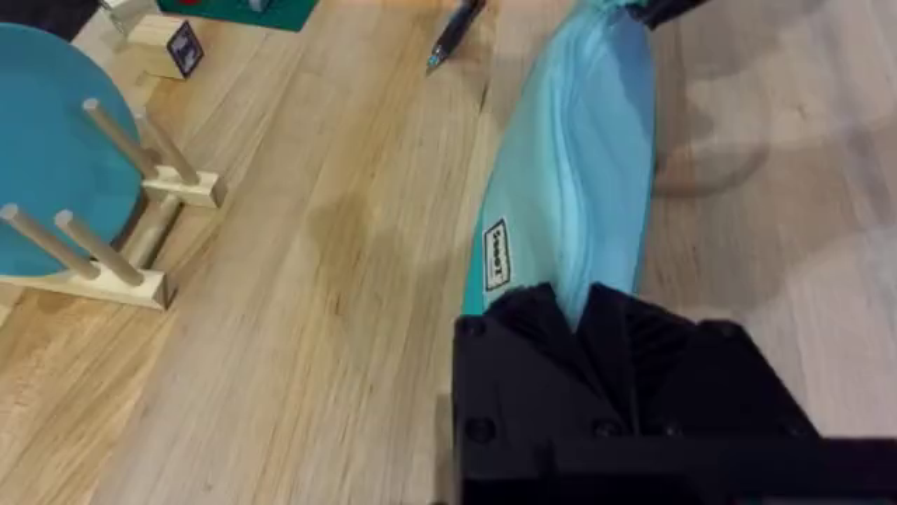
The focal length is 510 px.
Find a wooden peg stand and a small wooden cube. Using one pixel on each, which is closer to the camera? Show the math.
Wooden peg stand: pixel (114, 279), depth ≈ 26.3 cm
Small wooden cube: pixel (163, 41), depth ≈ 33.7 cm
Compare the depths: 26.3 < 33.7
Closer to the camera: wooden peg stand
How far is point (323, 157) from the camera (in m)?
0.324
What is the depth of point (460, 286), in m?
0.276
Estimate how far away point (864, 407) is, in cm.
24.2
